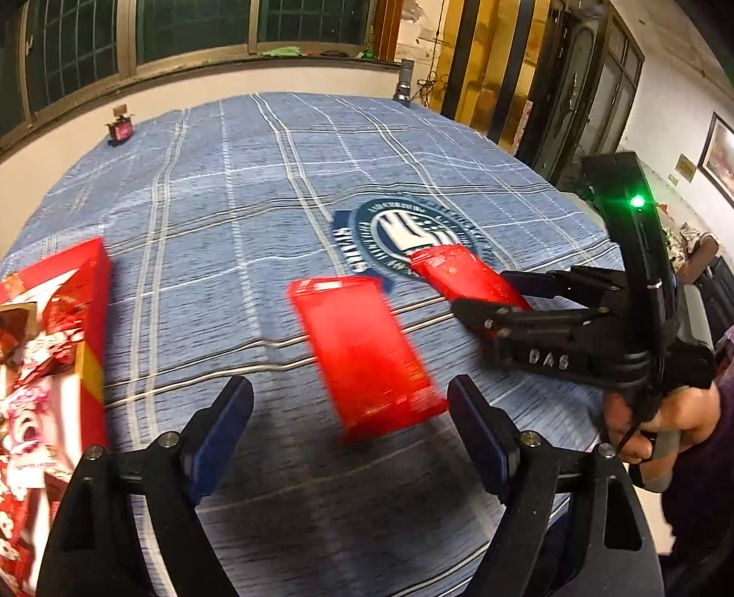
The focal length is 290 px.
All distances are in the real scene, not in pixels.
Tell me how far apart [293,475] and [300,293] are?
4.48 inches

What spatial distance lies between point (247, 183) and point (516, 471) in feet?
1.102

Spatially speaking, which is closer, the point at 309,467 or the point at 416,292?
the point at 309,467

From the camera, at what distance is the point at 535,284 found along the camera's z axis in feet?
0.640

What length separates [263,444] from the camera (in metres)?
0.129

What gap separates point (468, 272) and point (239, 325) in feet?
0.562

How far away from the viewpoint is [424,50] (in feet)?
3.901

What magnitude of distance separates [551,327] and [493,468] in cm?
9.1

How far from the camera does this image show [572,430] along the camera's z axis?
5.68 inches

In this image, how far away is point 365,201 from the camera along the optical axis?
297mm

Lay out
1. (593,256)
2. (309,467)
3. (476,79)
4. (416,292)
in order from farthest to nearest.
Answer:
1. (476,79)
2. (593,256)
3. (416,292)
4. (309,467)

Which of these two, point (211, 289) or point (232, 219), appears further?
point (232, 219)

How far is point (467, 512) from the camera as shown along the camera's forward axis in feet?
0.364

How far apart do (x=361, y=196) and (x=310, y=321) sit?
0.180 metres

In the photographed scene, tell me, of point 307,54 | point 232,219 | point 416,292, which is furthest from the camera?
point 307,54

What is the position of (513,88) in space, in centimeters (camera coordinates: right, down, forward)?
(82.1, -114.0, 115.0)

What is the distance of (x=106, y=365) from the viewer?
132 mm

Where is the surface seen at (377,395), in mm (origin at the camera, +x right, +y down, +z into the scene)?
(5, 50, 146)

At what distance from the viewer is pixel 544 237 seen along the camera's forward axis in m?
0.319

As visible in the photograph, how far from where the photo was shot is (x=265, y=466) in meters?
0.120

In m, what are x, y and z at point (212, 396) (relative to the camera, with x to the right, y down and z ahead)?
(-0.085, 0.054, 0.140)

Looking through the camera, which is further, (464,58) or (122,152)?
(464,58)

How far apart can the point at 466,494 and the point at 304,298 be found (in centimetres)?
15.1
